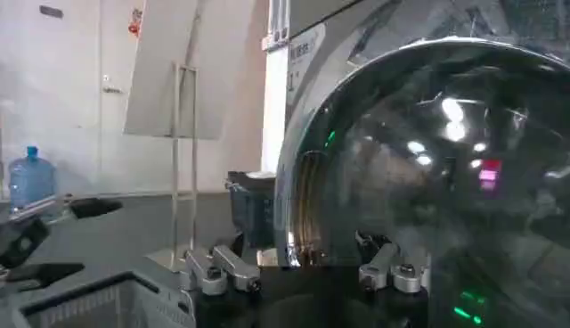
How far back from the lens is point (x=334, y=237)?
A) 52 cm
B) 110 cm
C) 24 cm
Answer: A
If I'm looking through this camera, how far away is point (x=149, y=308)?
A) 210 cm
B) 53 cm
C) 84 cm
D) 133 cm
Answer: C
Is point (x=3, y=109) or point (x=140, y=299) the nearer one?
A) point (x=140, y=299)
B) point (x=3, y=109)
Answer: A
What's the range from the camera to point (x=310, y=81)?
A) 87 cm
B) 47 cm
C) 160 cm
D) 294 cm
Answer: B
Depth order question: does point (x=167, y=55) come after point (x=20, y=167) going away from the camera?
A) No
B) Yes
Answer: A
